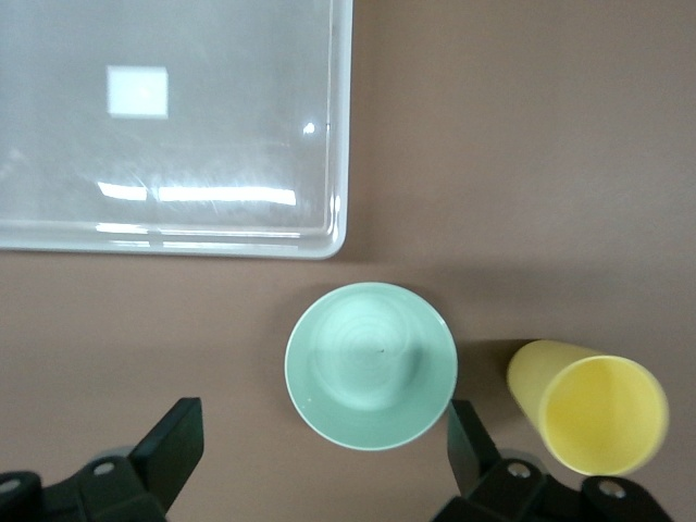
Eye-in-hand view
Does the left half of the photo contain less or more of the cup than the right half?
Answer: less
Suppose the cup moved straight down the image without any sideways drift. Would it end up in the right half of the frame?
Answer: yes
